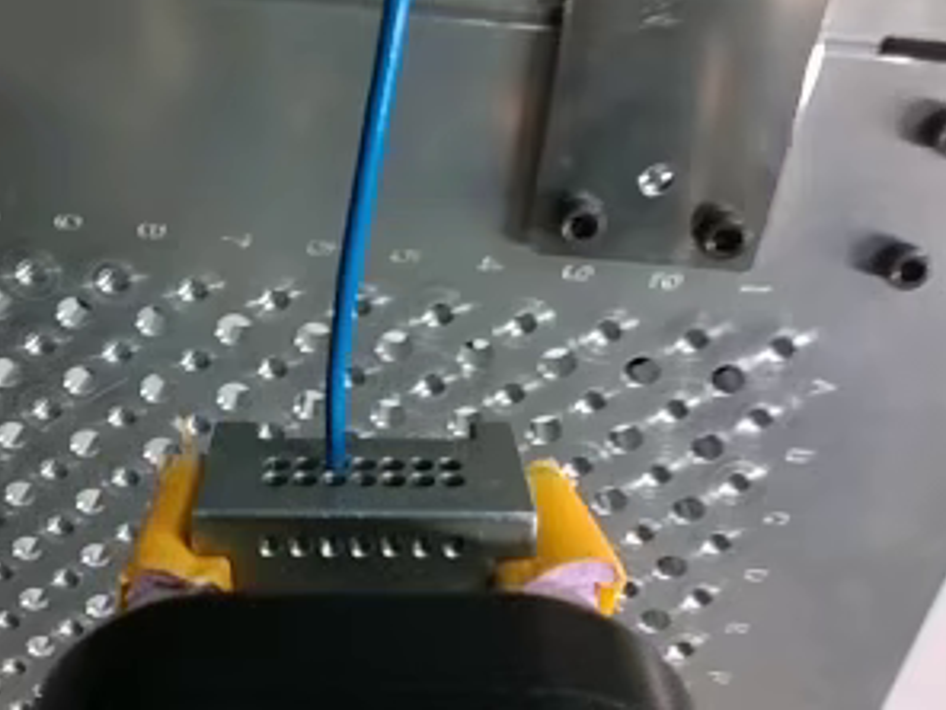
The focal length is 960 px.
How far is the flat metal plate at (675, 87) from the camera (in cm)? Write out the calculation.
Physical size ≈ 4.9 cm
Opposite edges: (553, 68), (791, 118)
Size in pixels = √((791 - 553)² + (118 - 68)²) = 243 px
Depth = focal length × physical size / size in pixels = 960 × 4.9 / 243 = 19.4 cm
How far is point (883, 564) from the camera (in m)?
0.254
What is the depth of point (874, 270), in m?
0.215
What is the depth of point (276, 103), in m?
0.209
